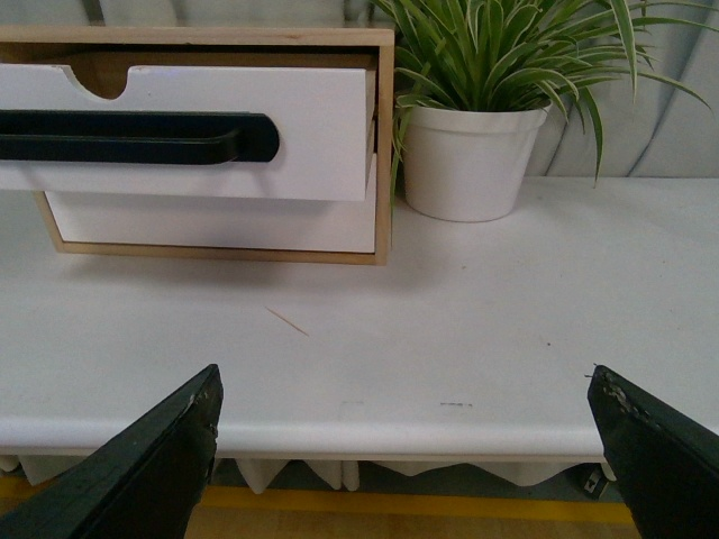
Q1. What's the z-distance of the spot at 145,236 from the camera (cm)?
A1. About 45.3 cm.

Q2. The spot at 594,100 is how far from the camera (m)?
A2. About 0.598 m.

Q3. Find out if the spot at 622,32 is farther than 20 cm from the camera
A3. Yes.

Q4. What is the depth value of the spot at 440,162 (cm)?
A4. About 49.3 cm.

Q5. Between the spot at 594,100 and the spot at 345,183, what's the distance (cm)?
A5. About 48.8 cm.

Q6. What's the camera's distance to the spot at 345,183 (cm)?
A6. About 28.1 cm.

